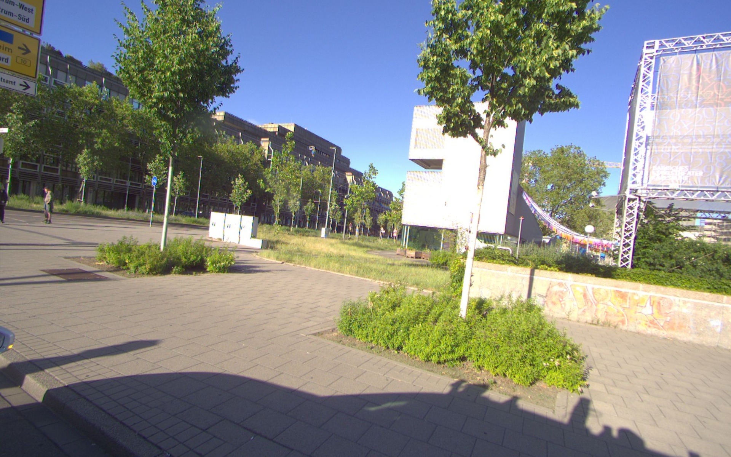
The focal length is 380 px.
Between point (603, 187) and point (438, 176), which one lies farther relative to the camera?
point (603, 187)

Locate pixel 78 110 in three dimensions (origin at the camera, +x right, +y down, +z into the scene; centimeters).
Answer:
(-3736, -1599, 4865)

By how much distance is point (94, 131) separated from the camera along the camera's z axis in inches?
2335

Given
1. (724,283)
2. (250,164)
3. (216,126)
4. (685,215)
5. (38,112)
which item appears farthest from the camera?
(250,164)

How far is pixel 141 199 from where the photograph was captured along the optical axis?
225 feet

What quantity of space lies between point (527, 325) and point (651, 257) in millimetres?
11780

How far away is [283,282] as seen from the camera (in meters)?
8.27

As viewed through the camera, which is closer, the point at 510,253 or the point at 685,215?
the point at 510,253

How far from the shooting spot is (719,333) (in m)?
6.74

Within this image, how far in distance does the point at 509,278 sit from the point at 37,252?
11.0 m

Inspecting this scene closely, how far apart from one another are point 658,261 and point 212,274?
14.2 m

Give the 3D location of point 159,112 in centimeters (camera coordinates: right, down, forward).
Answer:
(-466, -272, 844)

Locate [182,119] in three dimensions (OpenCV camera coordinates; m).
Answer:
(-4.34, -2.69, 8.85)

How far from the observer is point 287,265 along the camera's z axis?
38.4ft

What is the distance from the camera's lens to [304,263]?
38.9 ft

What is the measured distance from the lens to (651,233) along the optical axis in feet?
45.0

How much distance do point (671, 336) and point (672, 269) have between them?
285 inches

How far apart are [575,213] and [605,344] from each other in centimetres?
6870

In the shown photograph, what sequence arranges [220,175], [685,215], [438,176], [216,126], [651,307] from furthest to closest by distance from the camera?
[220,175], [438,176], [685,215], [216,126], [651,307]

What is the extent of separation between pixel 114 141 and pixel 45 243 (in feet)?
155

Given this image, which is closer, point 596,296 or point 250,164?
point 596,296

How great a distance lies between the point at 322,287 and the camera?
831cm

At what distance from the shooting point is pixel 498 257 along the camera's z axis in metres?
10.5
